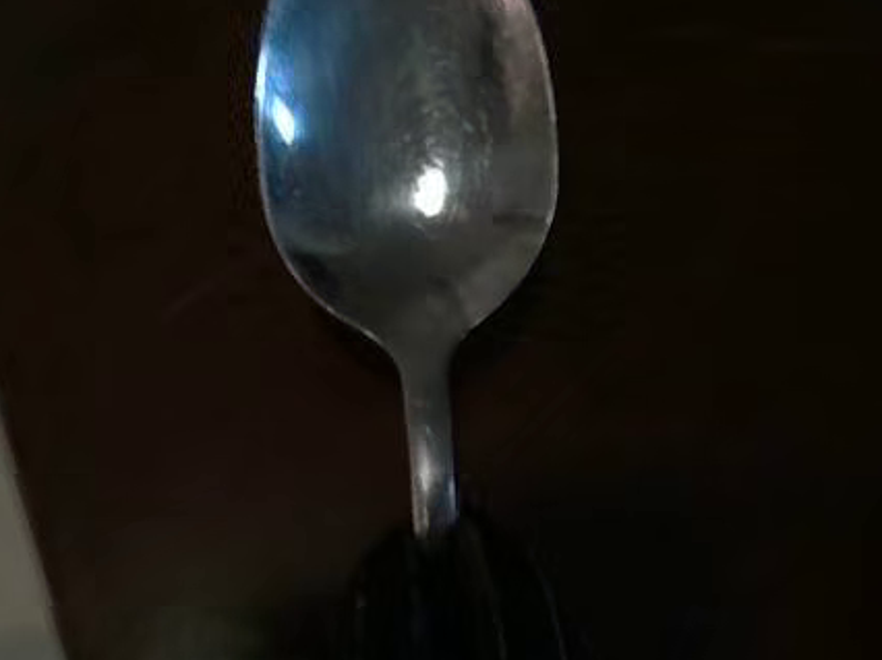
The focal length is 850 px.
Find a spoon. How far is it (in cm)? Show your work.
Pixel: (404, 94)
Opposite edges: (276, 243), (543, 243)
Apparent span = 543 - 276 = 267 px
Real span: about 3.6 cm
Distance from the camera = focal length * real span / apparent span = 850 * 3.6 / 267 = 11.5 cm
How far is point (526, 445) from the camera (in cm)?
12.1
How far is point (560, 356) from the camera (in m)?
0.125
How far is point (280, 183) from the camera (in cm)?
11.5
